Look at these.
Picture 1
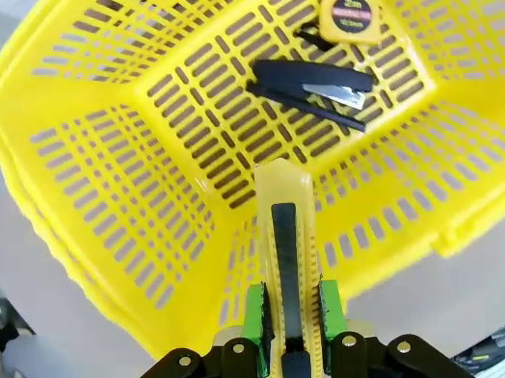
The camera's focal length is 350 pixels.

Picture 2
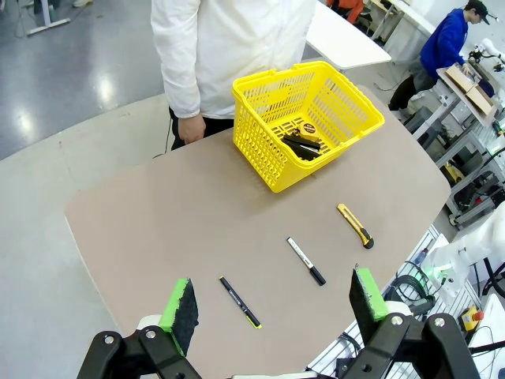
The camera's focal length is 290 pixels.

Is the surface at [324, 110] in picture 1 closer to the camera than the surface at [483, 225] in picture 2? yes
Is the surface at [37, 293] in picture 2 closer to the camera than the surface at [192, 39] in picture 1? no
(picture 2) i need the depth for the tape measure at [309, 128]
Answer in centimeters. 83.0cm
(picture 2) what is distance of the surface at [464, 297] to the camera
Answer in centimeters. 91.5cm
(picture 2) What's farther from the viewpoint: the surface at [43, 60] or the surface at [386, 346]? the surface at [43, 60]
